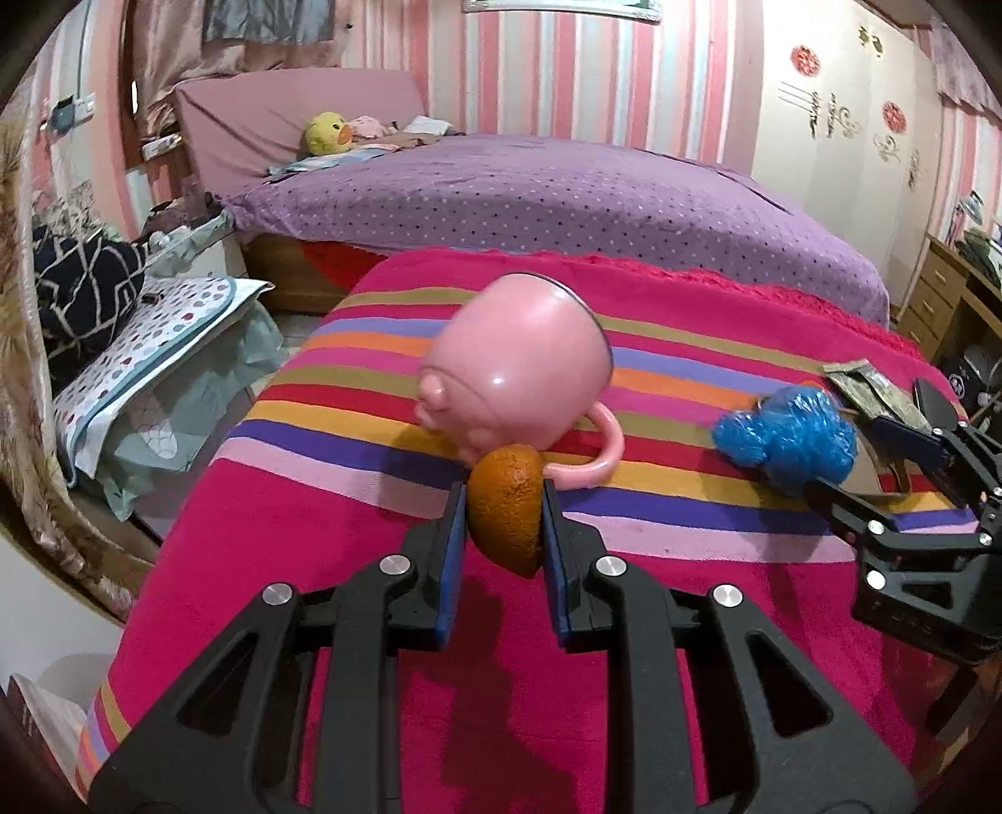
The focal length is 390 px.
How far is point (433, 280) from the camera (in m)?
0.297
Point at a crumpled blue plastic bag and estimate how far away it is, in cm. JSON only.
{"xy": [786, 438], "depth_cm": 15.0}
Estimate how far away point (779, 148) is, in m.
1.381
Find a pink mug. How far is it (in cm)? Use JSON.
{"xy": [517, 386], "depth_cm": 14.8}
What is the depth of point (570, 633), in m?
0.065
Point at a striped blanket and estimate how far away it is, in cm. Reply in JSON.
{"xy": [349, 482], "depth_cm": 17.2}
